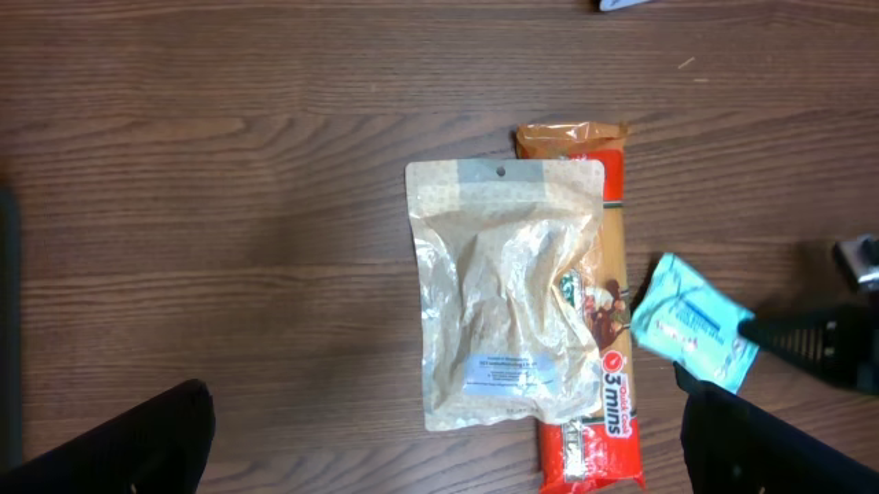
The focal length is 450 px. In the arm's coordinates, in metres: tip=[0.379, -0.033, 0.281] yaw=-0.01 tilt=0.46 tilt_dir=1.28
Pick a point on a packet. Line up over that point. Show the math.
Packet: pixel (504, 214)
Going straight down, the gripper lands at: (395, 284)
Gap right in the image ≈ 0.089 m
Gap up in the image ≈ 0.060 m
Image right, in the arm's axes = (cos(yaw), sin(yaw)) = (cos(-0.01), sin(-0.01)) = (1.000, -0.010)
Image up, in the arm's axes = (-sin(yaw), cos(yaw)) = (0.010, 1.000)
Move = gap right × image right + gap up × image up = 0.089 × (1.000, -0.010) + 0.060 × (0.010, 1.000) = (0.090, 0.059) m
Target = tip + move = (0.379, -0.033) + (0.090, 0.059) = (0.469, 0.026) m
Distance to move = √(0.090² + 0.059²) = 0.108 m
Lined up already (within 0.02 m)? 0.108 ≥ 0.02, so no
